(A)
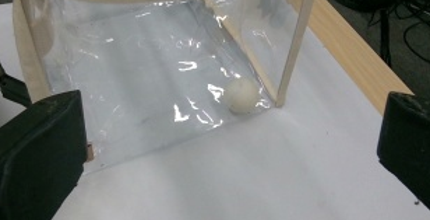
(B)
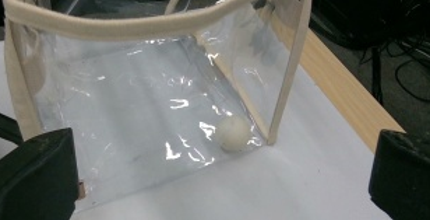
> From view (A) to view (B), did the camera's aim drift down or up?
up
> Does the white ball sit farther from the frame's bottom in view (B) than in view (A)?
no
